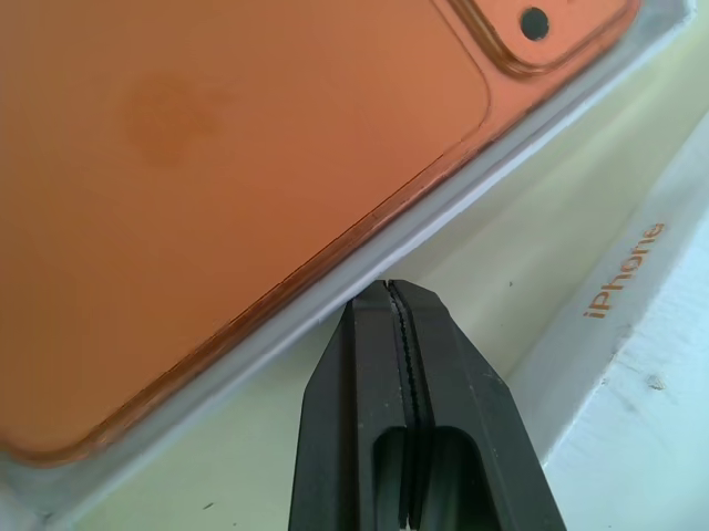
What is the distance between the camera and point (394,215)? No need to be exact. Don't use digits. Nine centimetres.
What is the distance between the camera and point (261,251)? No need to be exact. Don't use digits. Eight centimetres.
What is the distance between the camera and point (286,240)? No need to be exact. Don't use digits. Eight centimetres.
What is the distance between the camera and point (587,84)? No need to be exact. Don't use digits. Ten centimetres.
